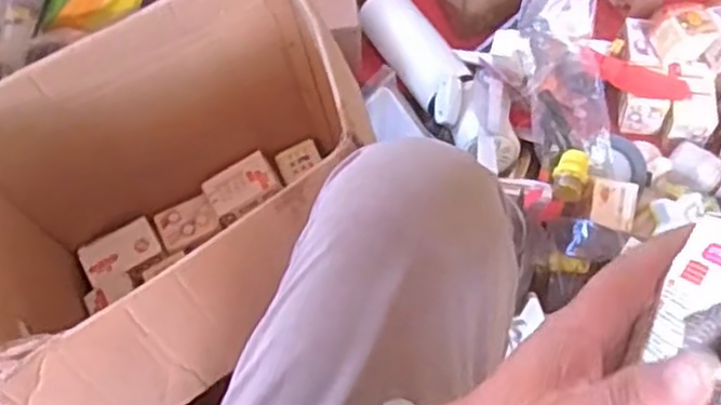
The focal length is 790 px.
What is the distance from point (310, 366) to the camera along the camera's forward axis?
44.0 cm

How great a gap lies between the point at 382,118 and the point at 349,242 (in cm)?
57.6

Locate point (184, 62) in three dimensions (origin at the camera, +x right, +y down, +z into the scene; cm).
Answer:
(-17.0, -13.6, 76.9)

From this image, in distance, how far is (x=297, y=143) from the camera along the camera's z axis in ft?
2.996

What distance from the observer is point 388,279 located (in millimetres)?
443

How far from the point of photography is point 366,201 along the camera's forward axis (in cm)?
46.4

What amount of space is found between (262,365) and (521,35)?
61.9cm

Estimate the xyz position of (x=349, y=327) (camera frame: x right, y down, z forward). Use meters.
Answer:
(-0.006, 0.069, 0.441)

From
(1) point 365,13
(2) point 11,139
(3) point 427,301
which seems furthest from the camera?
(1) point 365,13

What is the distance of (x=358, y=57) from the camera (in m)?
1.056

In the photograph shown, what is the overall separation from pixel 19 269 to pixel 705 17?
32.37 inches

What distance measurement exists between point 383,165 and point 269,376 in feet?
0.455

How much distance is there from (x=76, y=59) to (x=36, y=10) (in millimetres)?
402

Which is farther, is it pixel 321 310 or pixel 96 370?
pixel 96 370

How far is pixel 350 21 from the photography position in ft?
3.351

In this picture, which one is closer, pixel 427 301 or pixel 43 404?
pixel 427 301

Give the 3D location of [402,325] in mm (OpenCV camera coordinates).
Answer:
(23, 68, 439)

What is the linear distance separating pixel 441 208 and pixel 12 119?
1.436ft

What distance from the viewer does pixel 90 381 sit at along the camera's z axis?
22.66 inches

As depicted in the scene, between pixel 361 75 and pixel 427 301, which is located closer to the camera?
pixel 427 301

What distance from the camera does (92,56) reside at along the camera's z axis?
0.702 meters

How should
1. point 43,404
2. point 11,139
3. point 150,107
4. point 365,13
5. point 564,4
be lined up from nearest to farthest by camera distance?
1. point 43,404
2. point 11,139
3. point 150,107
4. point 564,4
5. point 365,13

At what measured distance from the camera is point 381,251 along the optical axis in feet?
1.473
